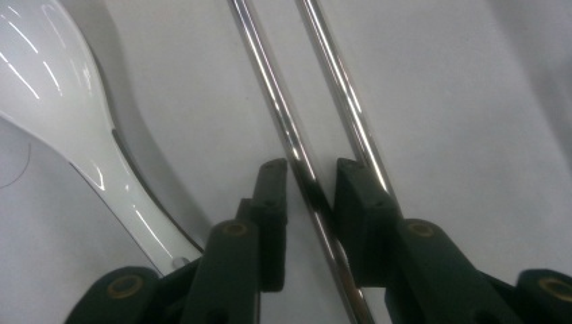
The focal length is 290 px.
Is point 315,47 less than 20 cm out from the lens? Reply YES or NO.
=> YES.
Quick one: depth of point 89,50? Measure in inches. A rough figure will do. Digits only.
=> 4
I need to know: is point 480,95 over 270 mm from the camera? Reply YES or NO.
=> NO.
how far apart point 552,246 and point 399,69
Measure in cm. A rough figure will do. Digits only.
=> 9
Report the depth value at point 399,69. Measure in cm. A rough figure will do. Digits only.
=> 11
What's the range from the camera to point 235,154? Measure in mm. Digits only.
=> 111
